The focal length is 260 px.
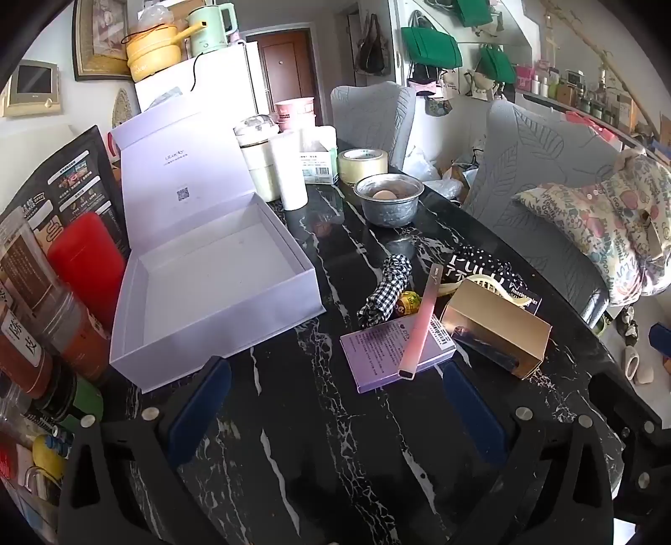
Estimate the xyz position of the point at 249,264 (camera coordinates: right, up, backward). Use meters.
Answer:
(-0.110, 0.026, -0.323)

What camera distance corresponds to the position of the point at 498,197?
1.458 feet

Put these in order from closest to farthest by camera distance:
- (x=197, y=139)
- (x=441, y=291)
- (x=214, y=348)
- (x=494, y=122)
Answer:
(x=214, y=348), (x=441, y=291), (x=197, y=139), (x=494, y=122)

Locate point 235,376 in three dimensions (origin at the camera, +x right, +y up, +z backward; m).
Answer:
(-0.091, -0.085, -0.214)

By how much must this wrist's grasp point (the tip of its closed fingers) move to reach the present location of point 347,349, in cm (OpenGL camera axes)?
(1.1, -1.9, -7.8)

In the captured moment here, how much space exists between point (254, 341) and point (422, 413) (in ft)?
0.54

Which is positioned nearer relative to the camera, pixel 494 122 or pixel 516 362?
pixel 516 362

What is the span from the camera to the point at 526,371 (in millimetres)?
164

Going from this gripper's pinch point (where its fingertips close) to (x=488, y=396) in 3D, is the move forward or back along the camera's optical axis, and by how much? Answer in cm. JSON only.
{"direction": "back", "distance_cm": 5.6}

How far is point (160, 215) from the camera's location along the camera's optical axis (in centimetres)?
31.8

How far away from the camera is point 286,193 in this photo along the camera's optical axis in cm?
40.6

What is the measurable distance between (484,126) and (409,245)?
6.970 feet

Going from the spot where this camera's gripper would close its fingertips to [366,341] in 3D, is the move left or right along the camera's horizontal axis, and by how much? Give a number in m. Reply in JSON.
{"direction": "right", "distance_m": 0.027}

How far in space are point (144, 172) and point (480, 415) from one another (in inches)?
19.87

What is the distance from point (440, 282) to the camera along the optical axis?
23.6 cm

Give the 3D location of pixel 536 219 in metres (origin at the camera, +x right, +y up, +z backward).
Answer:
(0.389, 0.124, -0.372)

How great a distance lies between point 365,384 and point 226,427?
0.12 metres

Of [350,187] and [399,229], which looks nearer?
[399,229]

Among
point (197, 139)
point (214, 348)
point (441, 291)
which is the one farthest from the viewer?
point (197, 139)

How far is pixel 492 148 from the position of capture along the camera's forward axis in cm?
42.3

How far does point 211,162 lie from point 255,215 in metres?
0.12

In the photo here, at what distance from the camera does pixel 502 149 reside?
0.40 meters

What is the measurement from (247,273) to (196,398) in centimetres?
24.8

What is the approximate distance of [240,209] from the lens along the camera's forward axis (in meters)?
0.37

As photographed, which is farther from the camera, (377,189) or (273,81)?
(273,81)

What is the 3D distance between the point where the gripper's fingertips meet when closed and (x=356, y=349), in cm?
8.1

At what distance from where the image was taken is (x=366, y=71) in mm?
1593
